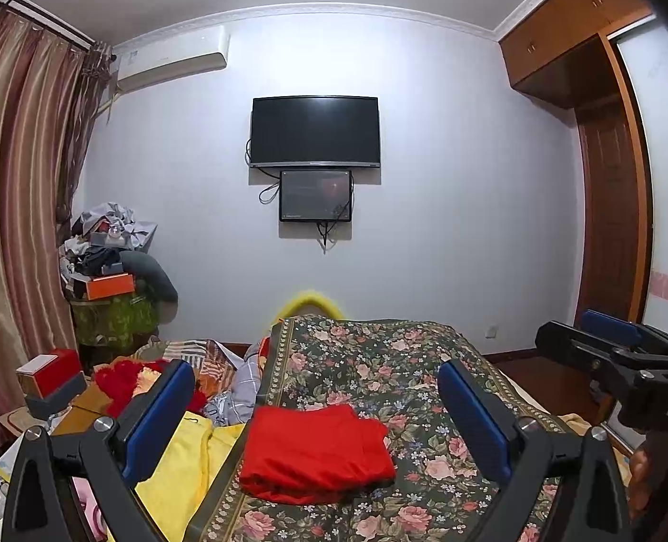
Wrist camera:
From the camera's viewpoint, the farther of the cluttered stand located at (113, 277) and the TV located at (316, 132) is the TV.
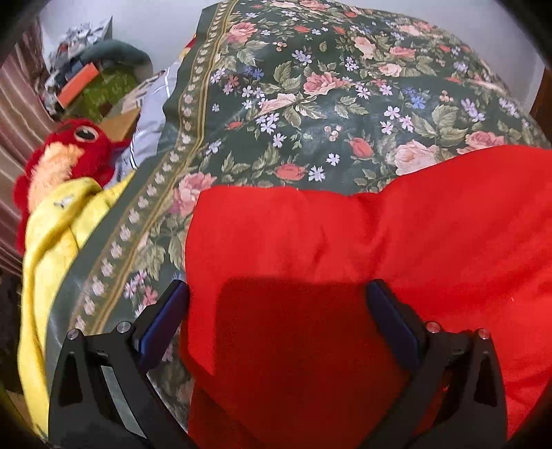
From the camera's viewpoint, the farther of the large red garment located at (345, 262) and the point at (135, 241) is the point at (135, 241).
